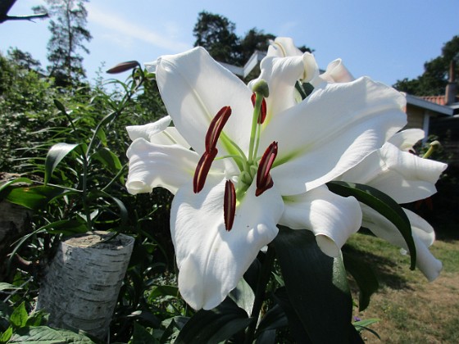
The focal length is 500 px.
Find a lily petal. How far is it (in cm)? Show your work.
Pixel: (331, 132)
Opposite edges: (272, 169), (398, 92)
Span in the image = √((398 − 272)² + (169 − 92)²) = 148 px
Physical span ≈ 10.4 cm
Distance from the camera = focal length × physical span / span in the image = 500 × 10.4 / 148 = 35.1 cm
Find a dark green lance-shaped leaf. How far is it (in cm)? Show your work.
Pixel: (379, 207)
Opposite edges: (329, 182), (415, 253)
Span in the image = √((415 − 329)² + (253 − 182)²) = 112 px
Physical span ≈ 7.6 cm
Distance from the camera = focal length × physical span / span in the image = 500 × 7.6 / 112 = 33.9 cm
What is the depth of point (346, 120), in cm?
35.0
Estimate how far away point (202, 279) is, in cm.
30.9
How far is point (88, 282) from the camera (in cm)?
49.7
